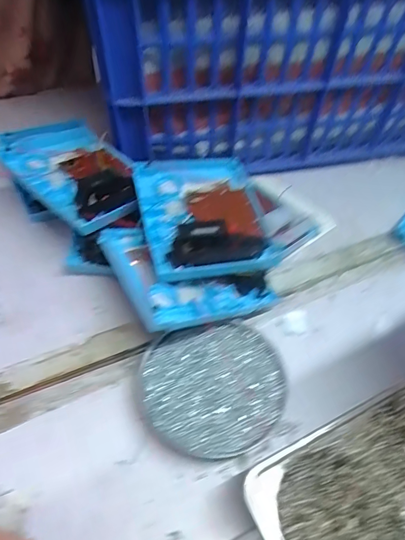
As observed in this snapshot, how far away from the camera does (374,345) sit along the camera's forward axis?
429mm

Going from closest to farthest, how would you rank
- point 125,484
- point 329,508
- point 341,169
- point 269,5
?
point 329,508 < point 125,484 < point 269,5 < point 341,169

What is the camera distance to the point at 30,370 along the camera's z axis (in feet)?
1.233

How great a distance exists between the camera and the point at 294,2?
0.441m

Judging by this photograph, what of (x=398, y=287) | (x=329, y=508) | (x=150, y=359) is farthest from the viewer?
(x=398, y=287)

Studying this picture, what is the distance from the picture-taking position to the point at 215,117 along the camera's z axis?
1.732 feet

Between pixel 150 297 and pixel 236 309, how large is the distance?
93 millimetres

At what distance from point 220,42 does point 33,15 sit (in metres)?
0.291

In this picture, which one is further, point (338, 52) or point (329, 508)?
point (338, 52)

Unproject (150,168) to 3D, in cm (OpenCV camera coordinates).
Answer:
(-6.2, -12.0, 46.6)

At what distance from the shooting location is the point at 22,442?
0.343m

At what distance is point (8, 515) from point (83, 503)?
56mm

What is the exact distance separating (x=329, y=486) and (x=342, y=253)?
0.289 metres

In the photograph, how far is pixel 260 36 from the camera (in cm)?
45.7

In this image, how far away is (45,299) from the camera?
43.4 cm

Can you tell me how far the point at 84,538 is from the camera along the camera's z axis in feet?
0.999

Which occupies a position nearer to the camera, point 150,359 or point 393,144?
point 150,359

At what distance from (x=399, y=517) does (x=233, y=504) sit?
0.125 metres

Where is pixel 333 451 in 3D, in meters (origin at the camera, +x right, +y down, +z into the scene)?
(0.104, 0.144, 0.311)

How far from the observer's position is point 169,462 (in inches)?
13.32

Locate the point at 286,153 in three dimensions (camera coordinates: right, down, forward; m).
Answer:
(0.129, -0.177, 0.597)

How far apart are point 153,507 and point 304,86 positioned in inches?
20.16

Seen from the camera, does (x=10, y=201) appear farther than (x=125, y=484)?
Yes
